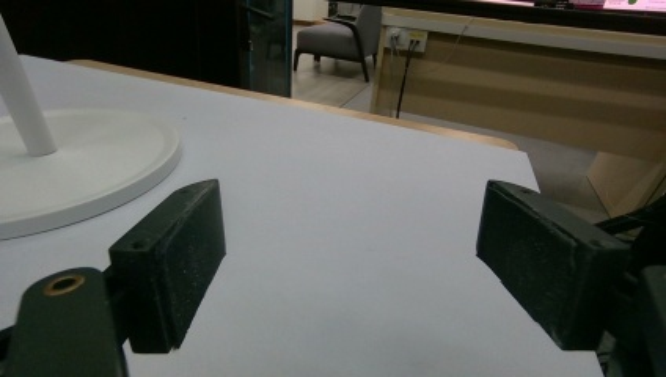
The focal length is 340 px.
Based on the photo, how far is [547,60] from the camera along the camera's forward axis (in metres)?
1.243

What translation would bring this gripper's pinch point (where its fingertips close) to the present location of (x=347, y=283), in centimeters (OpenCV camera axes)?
(0.0, 4.8, 8.2)

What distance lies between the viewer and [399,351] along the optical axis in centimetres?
16.0

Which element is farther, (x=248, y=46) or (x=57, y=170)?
(x=248, y=46)

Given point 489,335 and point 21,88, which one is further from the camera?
point 21,88

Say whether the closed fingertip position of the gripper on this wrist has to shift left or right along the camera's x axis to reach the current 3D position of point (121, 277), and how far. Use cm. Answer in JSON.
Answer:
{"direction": "left", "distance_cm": 4.9}

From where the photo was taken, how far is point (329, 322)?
0.171 m

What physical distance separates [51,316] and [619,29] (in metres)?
1.651

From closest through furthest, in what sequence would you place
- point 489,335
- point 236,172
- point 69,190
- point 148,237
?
point 148,237
point 489,335
point 69,190
point 236,172

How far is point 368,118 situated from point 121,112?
0.292 m

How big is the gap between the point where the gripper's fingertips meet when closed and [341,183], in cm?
17.8

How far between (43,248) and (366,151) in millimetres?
263

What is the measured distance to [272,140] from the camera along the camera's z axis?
0.353m

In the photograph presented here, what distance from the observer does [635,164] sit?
148.5 cm

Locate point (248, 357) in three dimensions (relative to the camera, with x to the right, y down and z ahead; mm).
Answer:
(-37, 76, 153)

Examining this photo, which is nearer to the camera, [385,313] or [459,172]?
[385,313]

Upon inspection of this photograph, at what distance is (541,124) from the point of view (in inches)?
52.77

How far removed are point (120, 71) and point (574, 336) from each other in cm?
71.4

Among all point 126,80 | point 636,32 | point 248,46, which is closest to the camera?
point 126,80

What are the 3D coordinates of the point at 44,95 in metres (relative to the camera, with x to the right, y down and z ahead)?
(-0.358, -0.116, 0.422)

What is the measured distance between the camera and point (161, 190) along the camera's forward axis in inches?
10.30

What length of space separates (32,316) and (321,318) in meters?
0.135

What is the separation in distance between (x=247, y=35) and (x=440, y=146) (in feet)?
4.656

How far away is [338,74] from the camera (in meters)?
3.410

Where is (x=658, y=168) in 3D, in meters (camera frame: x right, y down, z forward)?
(1.255, -0.073, 1.303)

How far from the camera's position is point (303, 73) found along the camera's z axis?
3408mm

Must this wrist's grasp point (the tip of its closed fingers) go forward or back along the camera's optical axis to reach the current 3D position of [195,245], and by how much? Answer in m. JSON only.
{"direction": "back", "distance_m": 0.029}
